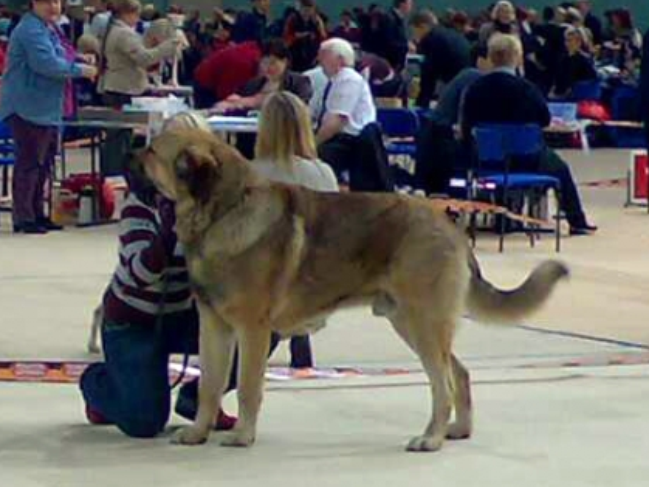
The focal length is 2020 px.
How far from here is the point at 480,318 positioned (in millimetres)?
7157

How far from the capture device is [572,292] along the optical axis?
11790 millimetres

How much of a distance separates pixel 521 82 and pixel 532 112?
220mm

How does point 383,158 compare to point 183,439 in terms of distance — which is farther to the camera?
point 383,158

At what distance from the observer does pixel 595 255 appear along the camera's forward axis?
44.7 feet

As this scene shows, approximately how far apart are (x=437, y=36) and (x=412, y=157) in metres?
2.91

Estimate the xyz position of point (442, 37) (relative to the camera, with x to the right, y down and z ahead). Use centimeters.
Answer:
(112, -196, 1921)

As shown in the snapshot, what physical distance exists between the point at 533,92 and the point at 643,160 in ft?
10.9

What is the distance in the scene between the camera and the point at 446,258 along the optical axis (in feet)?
22.2

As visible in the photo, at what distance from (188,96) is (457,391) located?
12.1m

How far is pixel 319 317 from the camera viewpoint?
6.91 metres

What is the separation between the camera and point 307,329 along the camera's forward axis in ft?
23.2

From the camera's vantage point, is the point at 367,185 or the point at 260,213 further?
the point at 367,185

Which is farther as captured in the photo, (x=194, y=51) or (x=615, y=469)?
(x=194, y=51)

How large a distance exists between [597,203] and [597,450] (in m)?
10.4

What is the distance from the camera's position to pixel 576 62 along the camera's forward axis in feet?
78.0

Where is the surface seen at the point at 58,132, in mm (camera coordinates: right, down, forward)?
(-1905, -792, 14409)

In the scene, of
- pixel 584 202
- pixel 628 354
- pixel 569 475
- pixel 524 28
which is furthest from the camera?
pixel 524 28

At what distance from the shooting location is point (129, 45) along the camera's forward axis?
54.9 ft

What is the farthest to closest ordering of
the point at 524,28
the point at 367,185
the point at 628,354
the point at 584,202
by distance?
the point at 524,28
the point at 584,202
the point at 367,185
the point at 628,354

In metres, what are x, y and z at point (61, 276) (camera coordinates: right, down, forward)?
(-1.58, 0.20, 12.07)

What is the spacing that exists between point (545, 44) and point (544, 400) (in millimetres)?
16387

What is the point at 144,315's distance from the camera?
7109 mm
